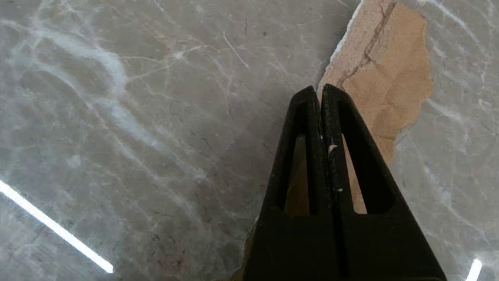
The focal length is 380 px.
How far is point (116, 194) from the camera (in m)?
0.099
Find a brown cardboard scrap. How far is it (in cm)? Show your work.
Position in the image: (383, 69)
Endpoints: (334, 51), (425, 99)
Size in pixels = sqrt((425 - 334)^2 + (99 - 51)^2) = 103 px
Actual size ≈ 3.7 cm
Depth = focal length * actual size / size in pixels = 380 * 3.7 / 103 = 13.7 cm
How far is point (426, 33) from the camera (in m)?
0.146
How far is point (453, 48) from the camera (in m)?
0.148
